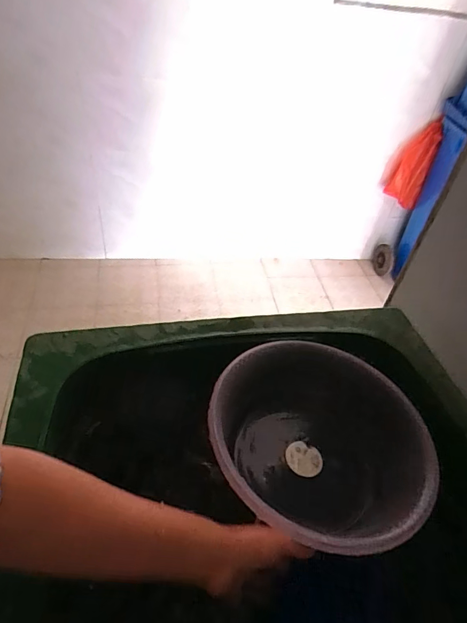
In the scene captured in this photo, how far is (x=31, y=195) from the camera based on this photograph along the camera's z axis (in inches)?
81.54

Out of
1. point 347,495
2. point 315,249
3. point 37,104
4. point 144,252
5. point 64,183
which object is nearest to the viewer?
point 347,495

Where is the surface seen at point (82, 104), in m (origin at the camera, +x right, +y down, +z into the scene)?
(-0.678, -0.925, 1.830)

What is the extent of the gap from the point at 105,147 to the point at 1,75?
49.1 centimetres

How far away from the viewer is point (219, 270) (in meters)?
2.319

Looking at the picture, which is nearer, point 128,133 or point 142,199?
point 128,133

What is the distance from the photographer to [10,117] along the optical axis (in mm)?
1858

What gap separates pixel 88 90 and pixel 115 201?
1.639ft

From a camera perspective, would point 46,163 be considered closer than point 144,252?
Yes

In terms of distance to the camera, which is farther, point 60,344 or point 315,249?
point 315,249

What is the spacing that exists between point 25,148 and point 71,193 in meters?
0.272

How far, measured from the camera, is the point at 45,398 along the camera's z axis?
0.465 metres

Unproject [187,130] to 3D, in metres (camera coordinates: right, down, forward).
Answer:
(-0.213, -0.841, 1.900)

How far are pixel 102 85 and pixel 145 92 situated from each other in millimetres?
185

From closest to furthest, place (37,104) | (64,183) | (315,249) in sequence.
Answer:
(37,104), (64,183), (315,249)

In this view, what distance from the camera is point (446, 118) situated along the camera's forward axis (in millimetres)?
1725

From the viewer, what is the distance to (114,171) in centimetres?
197.9

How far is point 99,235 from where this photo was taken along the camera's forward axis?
85.89 inches

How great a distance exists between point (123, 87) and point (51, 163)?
517 millimetres

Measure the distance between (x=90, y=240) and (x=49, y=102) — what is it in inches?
26.02

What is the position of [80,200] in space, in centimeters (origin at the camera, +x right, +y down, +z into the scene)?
(-78.5, -56.6, 207.8)

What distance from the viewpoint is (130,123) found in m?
1.837

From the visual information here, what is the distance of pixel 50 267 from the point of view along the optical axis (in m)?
2.162
